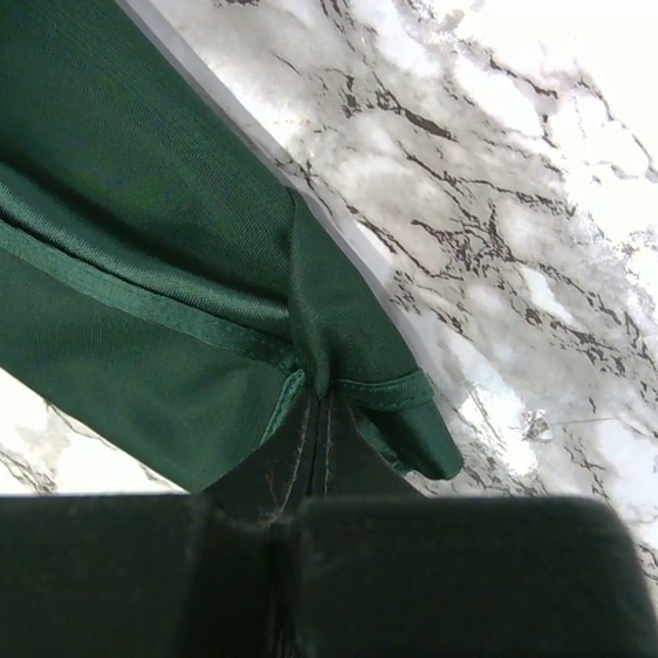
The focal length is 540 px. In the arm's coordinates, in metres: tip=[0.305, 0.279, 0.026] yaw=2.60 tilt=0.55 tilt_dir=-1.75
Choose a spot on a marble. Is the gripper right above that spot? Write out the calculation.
Marble: at (543, 177)
Spot straight below the gripper: (331, 386)
Offset right in the image ~ 0.052 m
Offset up in the image ~ 0.061 m
Image right, in the arm's axes = (cos(yaw), sin(yaw)) = (cos(2.60), sin(2.60)) = (-0.857, 0.516)
Image up, in the arm's axes = (-sin(yaw), cos(yaw)) = (-0.516, -0.857)
Move = offset right * image right + offset up * image up = 0.052 * (-0.857, 0.516) + 0.061 * (-0.516, -0.857) = (-0.076, -0.025) m
Target = tip + move = (0.305, 0.279) + (-0.076, -0.025) = (0.229, 0.254) m
Distance to move = sqrt((-0.076)**2 + (-0.025)**2) = 0.080 m
Lined up (within 0.02 m)? 0.080 >= 0.02, so no
